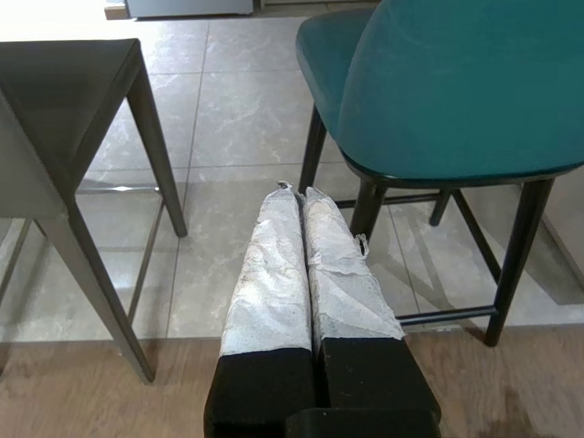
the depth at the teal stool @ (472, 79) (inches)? The teal stool @ (472, 79) sits about 17.5 in away.
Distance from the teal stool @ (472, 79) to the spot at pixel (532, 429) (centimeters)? I'd say 79.6 cm.
